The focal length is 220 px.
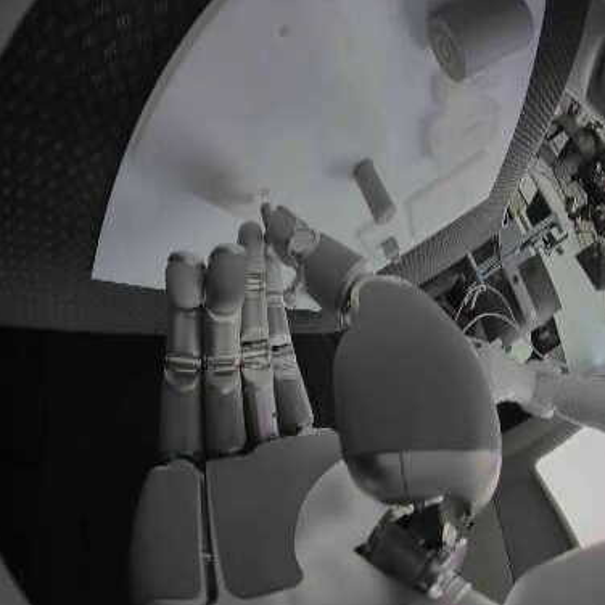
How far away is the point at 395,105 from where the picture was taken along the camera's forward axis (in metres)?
0.11

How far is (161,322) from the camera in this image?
247mm

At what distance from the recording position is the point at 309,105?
0.328 ft

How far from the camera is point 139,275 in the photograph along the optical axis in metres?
0.16

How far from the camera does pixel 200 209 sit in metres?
0.14

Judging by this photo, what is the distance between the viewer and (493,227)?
0.46m

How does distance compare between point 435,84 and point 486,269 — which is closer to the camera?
point 435,84

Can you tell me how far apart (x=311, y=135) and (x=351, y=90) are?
3.3 cm

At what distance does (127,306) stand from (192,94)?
0.20 m

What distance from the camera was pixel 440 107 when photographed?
0.12 metres

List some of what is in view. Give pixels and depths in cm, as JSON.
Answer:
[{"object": "peg", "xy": [372, 187], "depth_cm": 13.2}]

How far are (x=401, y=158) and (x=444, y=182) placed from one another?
0.09 metres

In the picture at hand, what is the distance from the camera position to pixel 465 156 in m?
0.17

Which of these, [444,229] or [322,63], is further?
[444,229]

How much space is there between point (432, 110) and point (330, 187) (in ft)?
0.32

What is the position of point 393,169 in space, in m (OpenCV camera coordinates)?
(0.081, -0.097, 0.170)

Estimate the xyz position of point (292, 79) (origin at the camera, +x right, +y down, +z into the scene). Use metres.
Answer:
(-0.006, -0.087, 0.084)

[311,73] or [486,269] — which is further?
[486,269]
